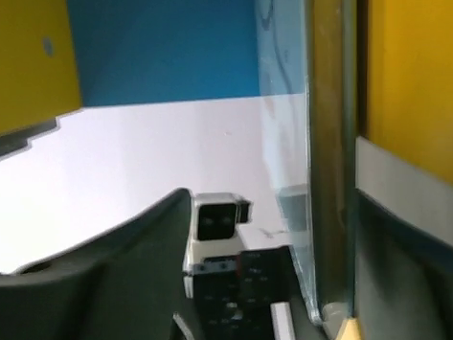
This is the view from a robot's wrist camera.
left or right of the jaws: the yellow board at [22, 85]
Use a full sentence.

With the gripper as reference, the yellow board at [22, 85] sits to the left.

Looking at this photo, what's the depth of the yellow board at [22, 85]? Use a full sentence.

The picture puts the yellow board at [22, 85] at a depth of 0.152m.

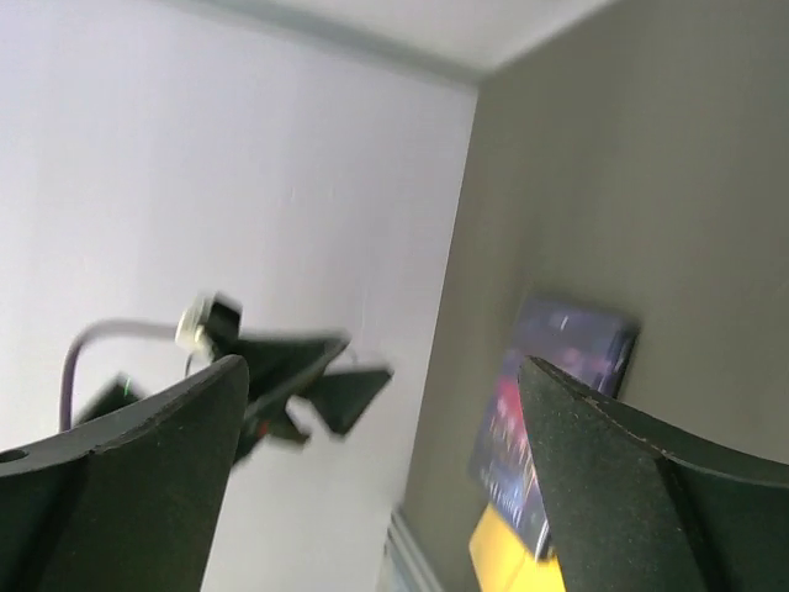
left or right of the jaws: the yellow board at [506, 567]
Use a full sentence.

With the gripper as reference, the yellow board sits to the right.

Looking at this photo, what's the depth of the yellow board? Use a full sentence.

The picture puts the yellow board at a depth of 0.481m.

